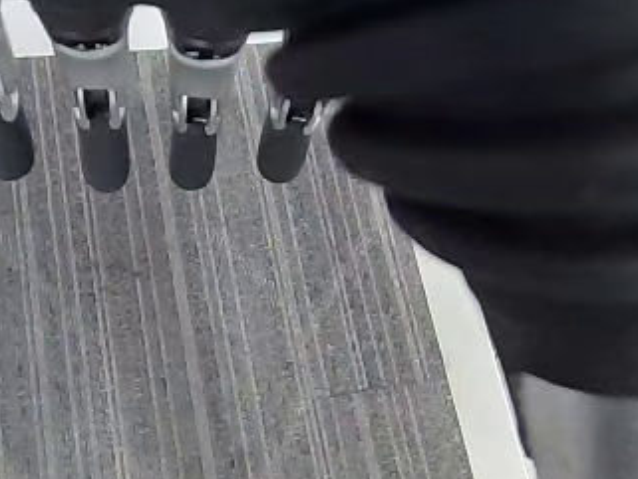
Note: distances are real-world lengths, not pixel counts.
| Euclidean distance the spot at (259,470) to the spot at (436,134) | 591 millimetres. |
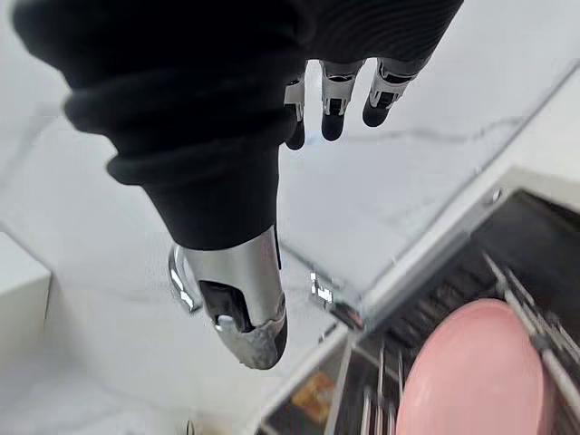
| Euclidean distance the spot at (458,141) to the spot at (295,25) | 520 millimetres. |
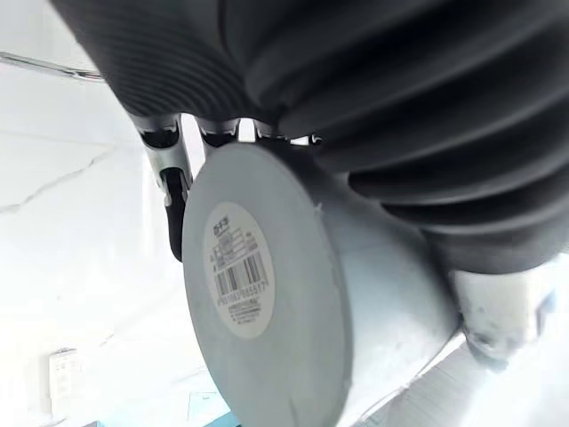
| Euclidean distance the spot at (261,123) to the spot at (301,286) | 58 millimetres. |
